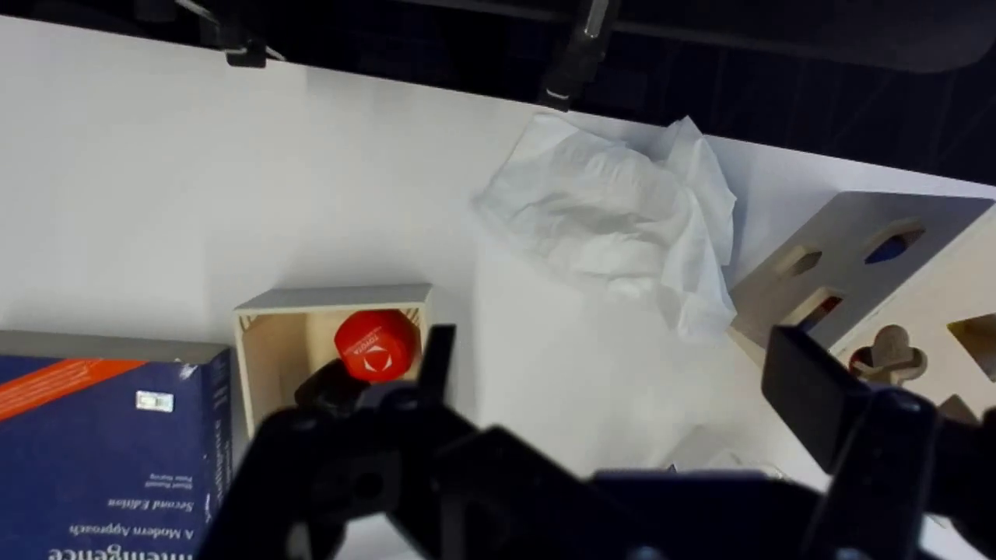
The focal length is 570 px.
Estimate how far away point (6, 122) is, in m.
0.423
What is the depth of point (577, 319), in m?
0.459
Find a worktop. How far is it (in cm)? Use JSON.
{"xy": [351, 171], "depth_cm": 43.3}
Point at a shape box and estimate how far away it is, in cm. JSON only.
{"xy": [879, 283], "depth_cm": 33.3}
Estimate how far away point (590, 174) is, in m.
0.422
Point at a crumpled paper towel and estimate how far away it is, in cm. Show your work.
Pixel: (614, 206)
Edge pixels: (517, 144), (730, 251)
Size in the image = sqrt((730 - 517)^2 + (251 - 144)^2) = 238 px
True size: about 17.5 cm
Distance from the camera = focal length * true size / size in the image = 570 * 17.5 / 238 = 41.9 cm
